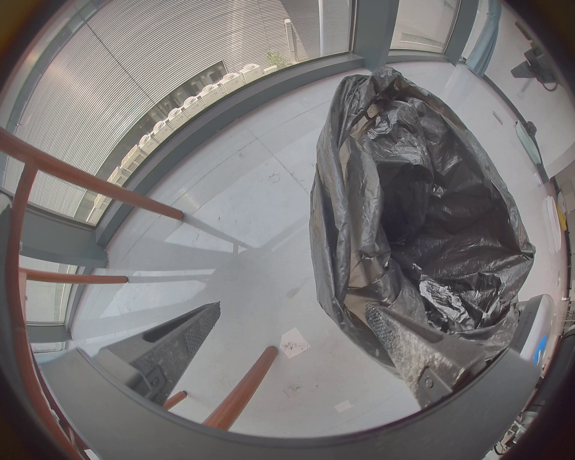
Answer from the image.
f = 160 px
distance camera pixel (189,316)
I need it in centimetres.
6.9
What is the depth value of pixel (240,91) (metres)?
0.405
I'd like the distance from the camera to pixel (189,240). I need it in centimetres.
36.8
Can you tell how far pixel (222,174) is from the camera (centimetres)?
39.7
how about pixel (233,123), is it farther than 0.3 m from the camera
yes
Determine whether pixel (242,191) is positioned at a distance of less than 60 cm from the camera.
yes
